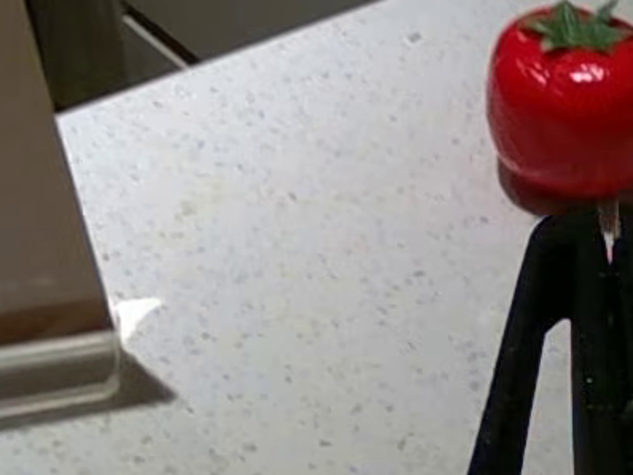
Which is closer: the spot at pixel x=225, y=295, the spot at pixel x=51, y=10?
the spot at pixel x=225, y=295
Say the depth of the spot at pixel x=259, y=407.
approx. 13.6 inches
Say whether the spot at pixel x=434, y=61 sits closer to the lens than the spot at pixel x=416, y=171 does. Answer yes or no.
no
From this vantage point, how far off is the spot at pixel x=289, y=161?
approx. 17.5 inches
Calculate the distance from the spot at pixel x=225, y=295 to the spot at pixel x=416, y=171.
approx. 4.0 inches
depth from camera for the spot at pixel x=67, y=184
approx. 12.9 inches
